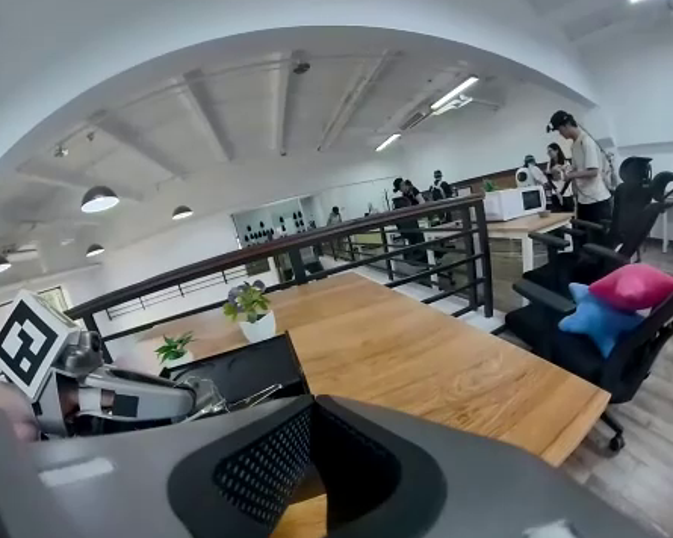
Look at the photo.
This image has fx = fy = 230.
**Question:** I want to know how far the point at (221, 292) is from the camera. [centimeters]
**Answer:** The point at (221, 292) sits about 570.6 cm away.

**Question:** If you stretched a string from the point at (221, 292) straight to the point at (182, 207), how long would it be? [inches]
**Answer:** Around 96.1 in, point to point.

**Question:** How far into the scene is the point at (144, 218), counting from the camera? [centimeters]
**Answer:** About 496.2 cm from the camera.

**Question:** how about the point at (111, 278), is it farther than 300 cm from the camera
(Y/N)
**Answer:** Y

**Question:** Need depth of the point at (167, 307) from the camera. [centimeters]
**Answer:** Maybe 544.4 cm.

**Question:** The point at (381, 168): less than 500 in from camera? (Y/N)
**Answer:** Y

